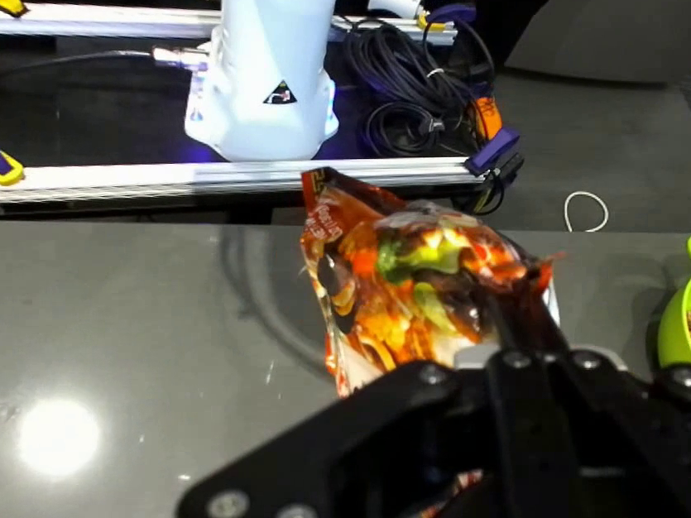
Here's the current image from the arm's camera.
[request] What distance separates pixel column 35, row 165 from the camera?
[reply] Pixel column 35, row 165 sits about 712 millimetres away.
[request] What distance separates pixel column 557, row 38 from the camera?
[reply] Pixel column 557, row 38 sits about 1949 millimetres away.
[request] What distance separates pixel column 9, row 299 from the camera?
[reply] Pixel column 9, row 299 sits about 517 millimetres away.
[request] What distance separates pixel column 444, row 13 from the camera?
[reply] Pixel column 444, row 13 sits about 870 millimetres away.
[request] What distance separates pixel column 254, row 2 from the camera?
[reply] Pixel column 254, row 2 sits about 575 millimetres away.
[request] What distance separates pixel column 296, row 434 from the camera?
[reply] Pixel column 296, row 434 sits about 102 millimetres away.
